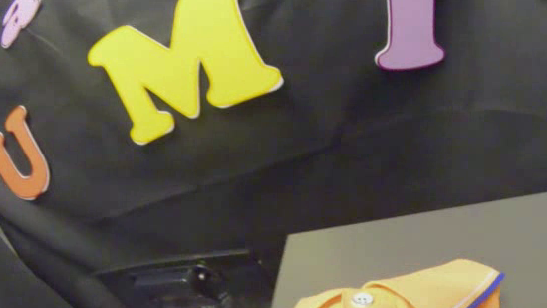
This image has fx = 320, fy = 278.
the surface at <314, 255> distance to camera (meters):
0.36
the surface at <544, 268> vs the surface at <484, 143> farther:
surface at <484, 143>
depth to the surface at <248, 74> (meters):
0.60
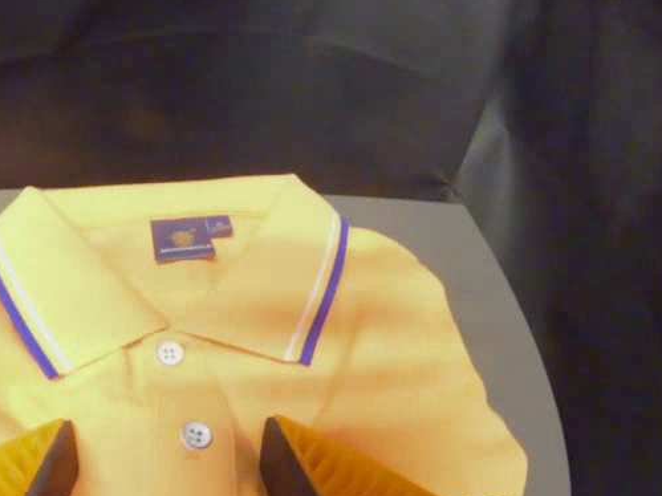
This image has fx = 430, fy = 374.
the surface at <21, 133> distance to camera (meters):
0.44
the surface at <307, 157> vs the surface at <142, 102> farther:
surface at <307, 157>
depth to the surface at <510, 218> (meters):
0.57
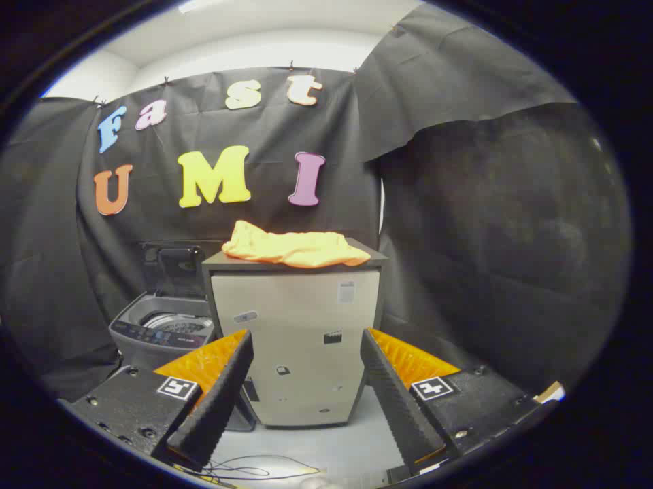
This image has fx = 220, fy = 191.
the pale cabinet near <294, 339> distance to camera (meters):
0.42
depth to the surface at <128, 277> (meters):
0.85
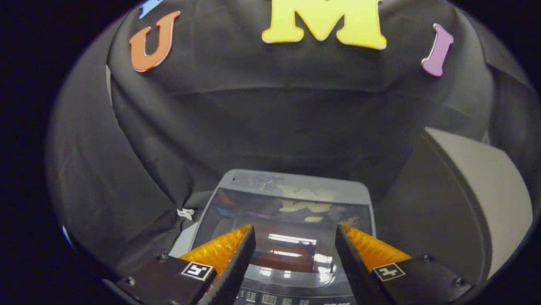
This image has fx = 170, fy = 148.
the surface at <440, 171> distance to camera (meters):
0.14
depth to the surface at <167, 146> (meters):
0.74
